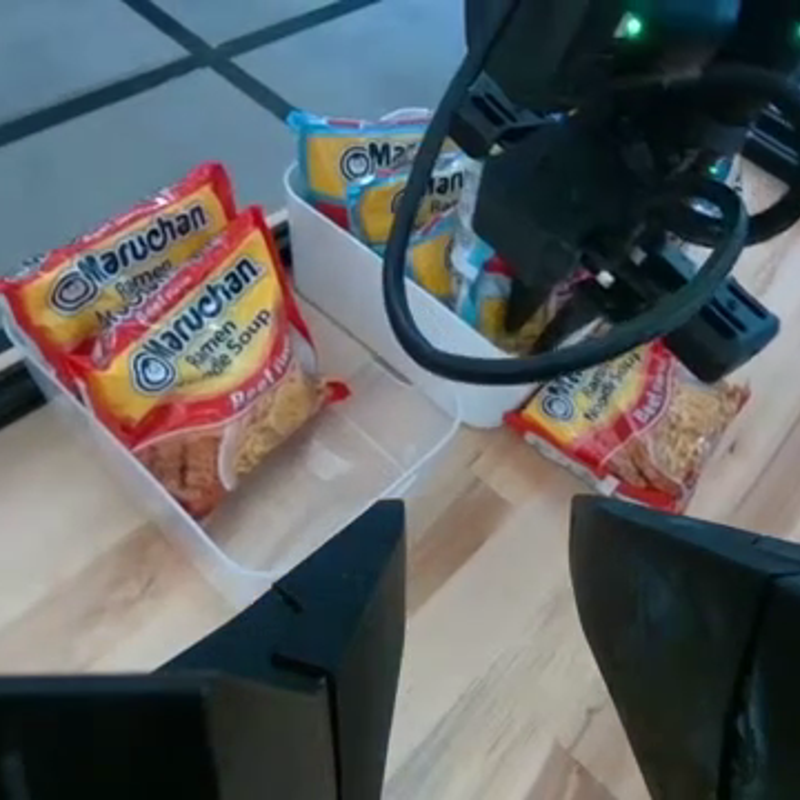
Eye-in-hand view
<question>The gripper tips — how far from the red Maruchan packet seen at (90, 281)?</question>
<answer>0.282 m.</answer>
